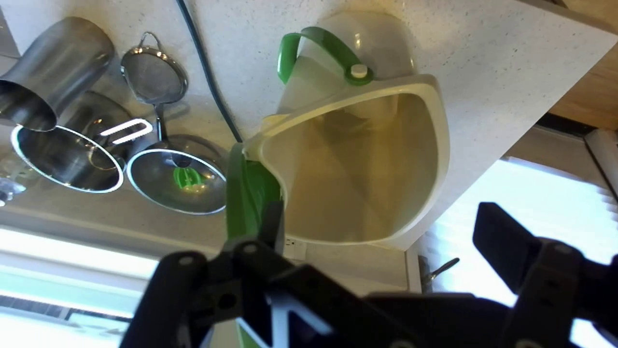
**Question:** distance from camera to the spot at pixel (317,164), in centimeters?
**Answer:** Looks like 58.1 cm.

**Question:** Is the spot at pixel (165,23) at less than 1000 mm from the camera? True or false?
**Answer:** true

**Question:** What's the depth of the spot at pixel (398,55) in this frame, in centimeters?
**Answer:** Close to 36.8 cm.

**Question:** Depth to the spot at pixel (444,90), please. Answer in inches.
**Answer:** Close to 21.6 in.

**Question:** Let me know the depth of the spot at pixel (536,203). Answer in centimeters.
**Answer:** Estimated at 131.7 cm.

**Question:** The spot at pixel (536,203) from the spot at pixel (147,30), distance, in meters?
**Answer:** That's roughly 1.376 m.

